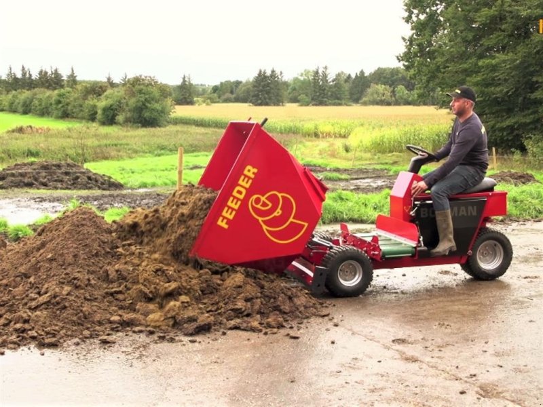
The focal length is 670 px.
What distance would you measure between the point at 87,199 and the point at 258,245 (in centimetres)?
1136

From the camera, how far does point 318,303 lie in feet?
23.1

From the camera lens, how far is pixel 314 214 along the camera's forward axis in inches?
274

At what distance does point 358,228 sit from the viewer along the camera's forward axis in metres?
11.8

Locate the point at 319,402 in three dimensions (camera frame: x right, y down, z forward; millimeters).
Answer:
(339, 1412, 4754)

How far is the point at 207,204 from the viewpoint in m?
7.08

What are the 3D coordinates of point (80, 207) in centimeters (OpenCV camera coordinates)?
(-225, 5, 789)

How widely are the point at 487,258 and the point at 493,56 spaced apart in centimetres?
2536

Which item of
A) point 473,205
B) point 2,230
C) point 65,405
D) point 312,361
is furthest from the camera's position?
point 2,230

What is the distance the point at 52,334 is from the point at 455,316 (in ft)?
12.9

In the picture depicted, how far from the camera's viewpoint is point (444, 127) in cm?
3800

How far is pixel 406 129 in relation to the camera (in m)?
37.5

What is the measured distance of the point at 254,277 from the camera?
7012 mm

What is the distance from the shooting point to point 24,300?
6.43 meters

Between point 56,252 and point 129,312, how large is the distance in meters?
1.17

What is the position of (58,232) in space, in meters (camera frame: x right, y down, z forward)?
(-2.35, 0.32, 7.40)

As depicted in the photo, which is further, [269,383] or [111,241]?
[111,241]

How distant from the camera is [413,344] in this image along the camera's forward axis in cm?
600

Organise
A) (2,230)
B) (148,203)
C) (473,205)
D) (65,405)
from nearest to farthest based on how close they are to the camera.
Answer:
(65,405)
(473,205)
(2,230)
(148,203)

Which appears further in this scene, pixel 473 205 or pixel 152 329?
pixel 473 205

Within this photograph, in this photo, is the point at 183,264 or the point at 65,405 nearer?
the point at 65,405

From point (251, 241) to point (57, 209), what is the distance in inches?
365

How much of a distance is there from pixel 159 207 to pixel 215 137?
4207cm
